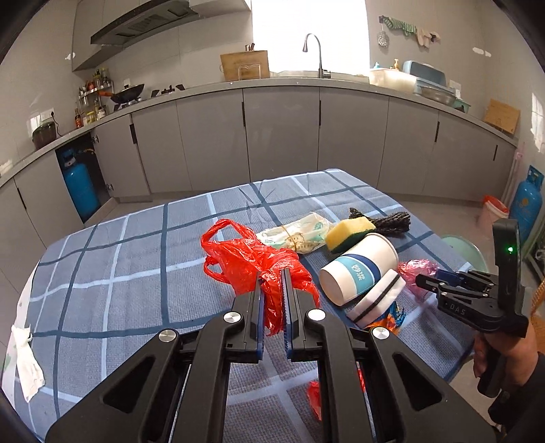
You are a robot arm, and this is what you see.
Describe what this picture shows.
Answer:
A robot gripper reaches over a cloth-covered table holding a pile of assorted items, including crumpled red material, in a kitchen with grey cabinets, while another black device is held at the right.
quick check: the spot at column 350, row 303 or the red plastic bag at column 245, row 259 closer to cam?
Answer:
red plastic bag at column 245, row 259
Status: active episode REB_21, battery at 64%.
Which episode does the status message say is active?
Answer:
Episode REB_21
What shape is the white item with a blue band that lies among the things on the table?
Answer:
It is roughly cylindrical, like a roll or tub on its side.
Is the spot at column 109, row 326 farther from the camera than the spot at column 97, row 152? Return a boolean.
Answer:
False
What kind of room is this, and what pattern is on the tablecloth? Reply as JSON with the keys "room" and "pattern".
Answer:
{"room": "kitchen", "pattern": "checked"}
